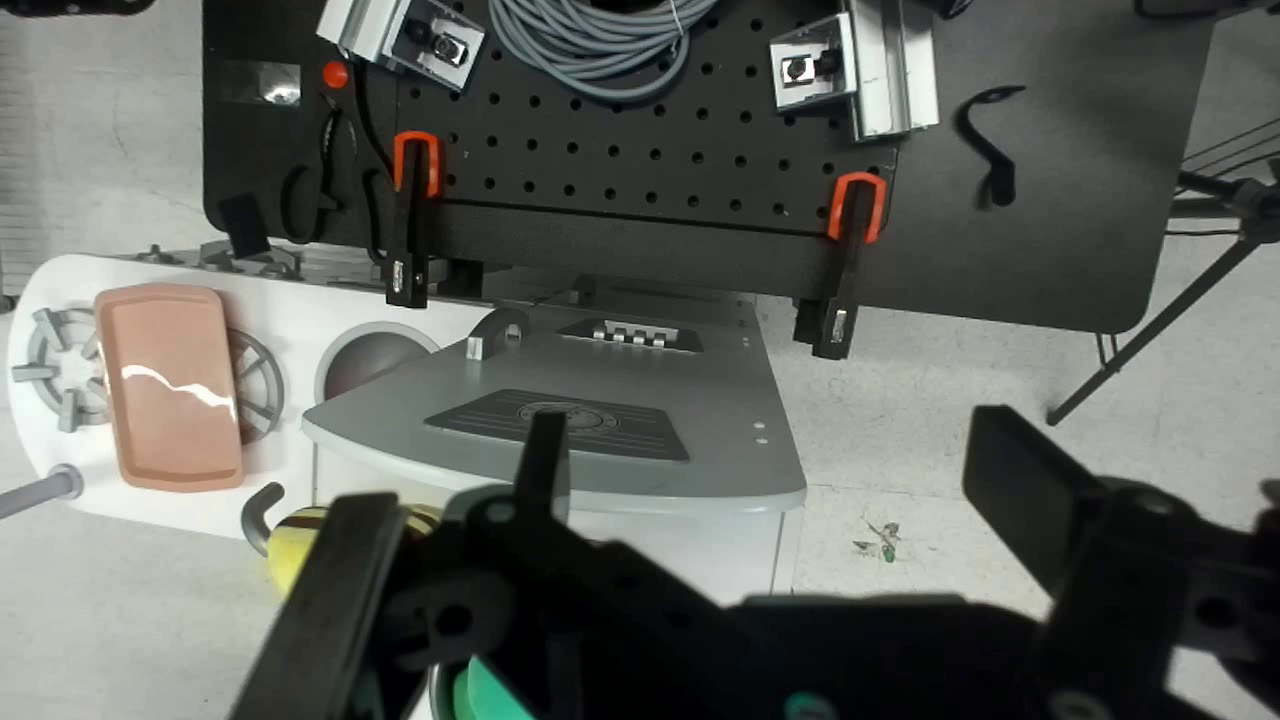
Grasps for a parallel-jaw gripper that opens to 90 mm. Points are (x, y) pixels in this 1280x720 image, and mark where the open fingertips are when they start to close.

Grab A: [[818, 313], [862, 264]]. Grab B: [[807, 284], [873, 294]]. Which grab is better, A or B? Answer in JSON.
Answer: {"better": "B", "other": "too_narrow"}

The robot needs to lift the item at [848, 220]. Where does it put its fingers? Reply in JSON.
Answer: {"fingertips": [[811, 260], [873, 271]]}

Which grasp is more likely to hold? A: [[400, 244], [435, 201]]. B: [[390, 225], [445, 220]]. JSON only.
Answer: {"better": "B", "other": "finger_hits_object"}

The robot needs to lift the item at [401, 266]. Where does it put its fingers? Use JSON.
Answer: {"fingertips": [[370, 230], [463, 230]]}

